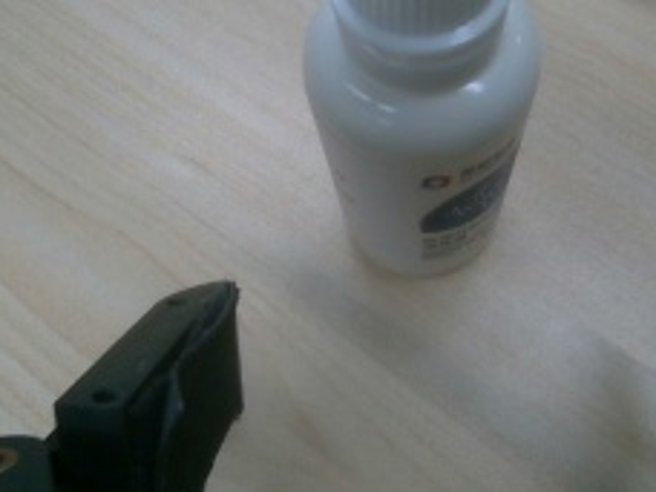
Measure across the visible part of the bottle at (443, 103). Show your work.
Actual size ≈ 2.7 cm
Opposite edges: (312, 103), (530, 103)
Size in the image = 530 - 312 = 218 px
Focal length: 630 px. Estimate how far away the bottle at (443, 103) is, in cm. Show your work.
Depth = focal length · actual size / size in the image = 630 · 2.7 / 218 = 7.8 cm
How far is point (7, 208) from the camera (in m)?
0.13
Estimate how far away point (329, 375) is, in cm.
11.8
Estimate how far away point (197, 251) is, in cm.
12.6
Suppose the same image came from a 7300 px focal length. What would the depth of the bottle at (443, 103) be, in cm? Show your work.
Depth = focal length · actual size / size in the image = 7300 · 2.7 / 218 = 90.4 cm
